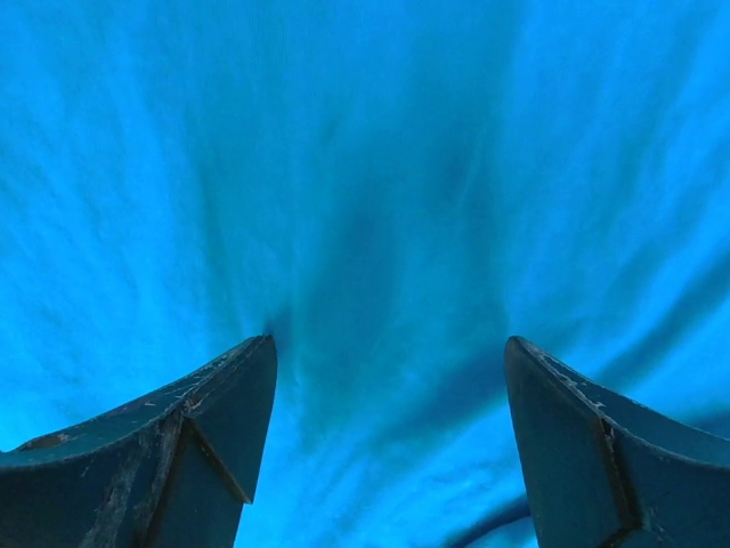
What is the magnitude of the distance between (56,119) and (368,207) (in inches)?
3.35

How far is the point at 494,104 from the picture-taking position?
0.437ft

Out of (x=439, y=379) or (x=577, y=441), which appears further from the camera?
(x=439, y=379)

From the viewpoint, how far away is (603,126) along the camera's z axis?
0.14 m

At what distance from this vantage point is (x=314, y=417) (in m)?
0.17

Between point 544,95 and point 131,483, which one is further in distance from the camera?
point 544,95

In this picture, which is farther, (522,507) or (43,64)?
(522,507)

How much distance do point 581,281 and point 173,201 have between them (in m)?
0.12

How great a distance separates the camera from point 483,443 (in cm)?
17.0

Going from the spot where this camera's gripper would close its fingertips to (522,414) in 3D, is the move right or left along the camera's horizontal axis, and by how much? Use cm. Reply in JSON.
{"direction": "right", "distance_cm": 3.4}

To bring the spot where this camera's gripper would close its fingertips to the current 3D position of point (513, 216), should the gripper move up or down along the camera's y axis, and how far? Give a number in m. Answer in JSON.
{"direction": "up", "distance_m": 0.039}

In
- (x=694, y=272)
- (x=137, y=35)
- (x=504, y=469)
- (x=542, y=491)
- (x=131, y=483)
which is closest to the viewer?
(x=131, y=483)

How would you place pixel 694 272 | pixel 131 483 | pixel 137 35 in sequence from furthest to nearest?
1. pixel 694 272
2. pixel 137 35
3. pixel 131 483

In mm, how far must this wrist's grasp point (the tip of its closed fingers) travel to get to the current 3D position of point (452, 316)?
23

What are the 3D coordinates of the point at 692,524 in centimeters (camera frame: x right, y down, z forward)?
(3.7, 2.8, 5.2)

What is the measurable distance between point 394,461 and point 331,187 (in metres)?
0.10

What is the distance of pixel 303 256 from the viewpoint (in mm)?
148

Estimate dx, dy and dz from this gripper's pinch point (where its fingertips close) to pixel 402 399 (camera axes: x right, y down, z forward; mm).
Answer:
(6, 20, 15)

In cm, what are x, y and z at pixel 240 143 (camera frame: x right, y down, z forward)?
(-3.4, -3.6, 13.7)

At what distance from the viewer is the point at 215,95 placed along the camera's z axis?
133mm

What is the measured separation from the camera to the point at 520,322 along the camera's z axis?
155mm

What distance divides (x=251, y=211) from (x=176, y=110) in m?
0.03

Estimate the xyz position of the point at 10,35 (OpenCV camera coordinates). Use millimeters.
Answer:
(-87, -59, 127)

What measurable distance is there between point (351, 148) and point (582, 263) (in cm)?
7.8

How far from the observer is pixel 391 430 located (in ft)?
0.55

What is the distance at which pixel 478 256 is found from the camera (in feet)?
0.48

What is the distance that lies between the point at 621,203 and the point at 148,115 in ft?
0.44
